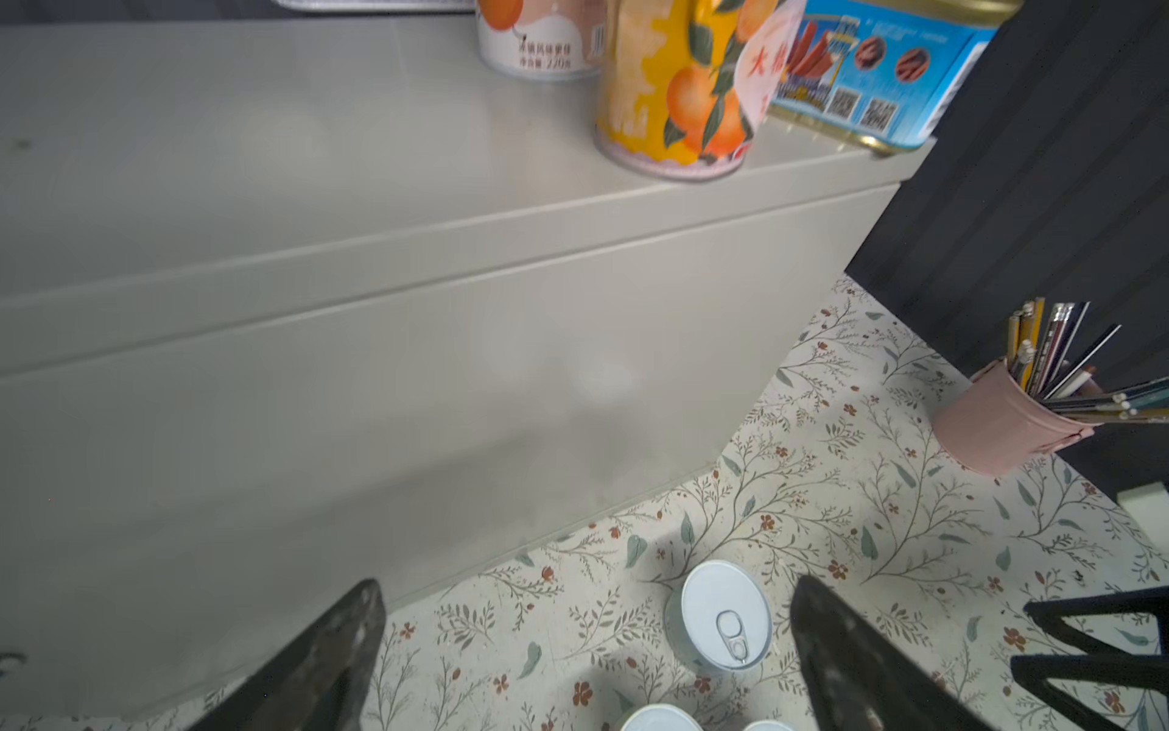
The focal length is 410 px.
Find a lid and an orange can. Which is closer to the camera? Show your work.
Lid: at (724, 602), depth ≈ 34.0 cm
Orange can: at (696, 56), depth ≈ 12.7 cm
Comparison: 12.7 < 34.0
Closer to the camera: orange can
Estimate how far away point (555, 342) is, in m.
0.193
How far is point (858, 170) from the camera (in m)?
0.195
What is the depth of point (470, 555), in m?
0.350
